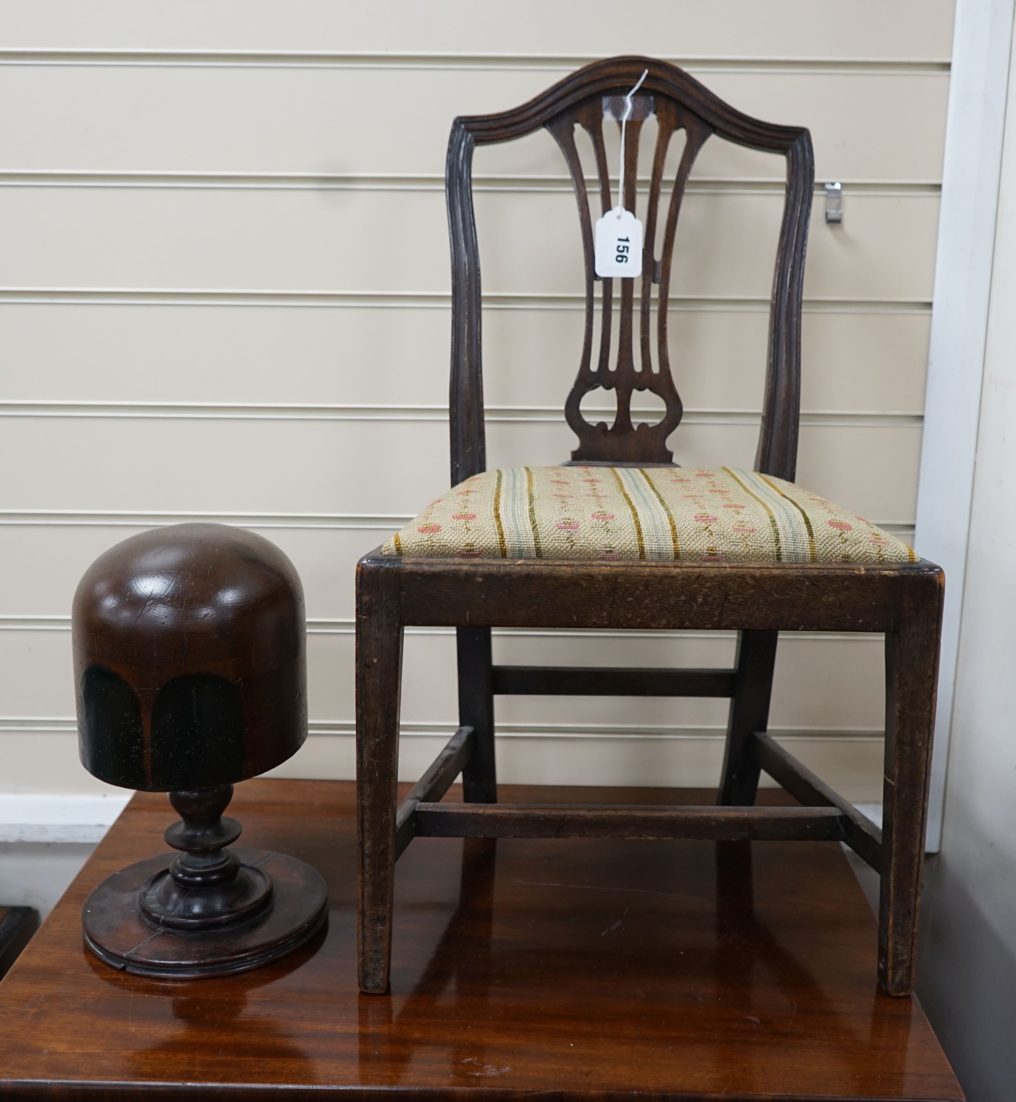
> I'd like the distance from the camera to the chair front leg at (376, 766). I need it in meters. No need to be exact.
1.3m
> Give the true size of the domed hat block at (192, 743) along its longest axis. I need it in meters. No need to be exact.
0.4m
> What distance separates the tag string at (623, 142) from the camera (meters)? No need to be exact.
1.6m
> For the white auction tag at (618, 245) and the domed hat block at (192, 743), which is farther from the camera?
the white auction tag
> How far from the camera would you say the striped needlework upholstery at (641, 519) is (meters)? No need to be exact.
1.3m
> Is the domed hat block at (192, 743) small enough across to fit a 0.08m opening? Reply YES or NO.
NO
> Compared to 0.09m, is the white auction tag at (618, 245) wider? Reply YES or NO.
NO
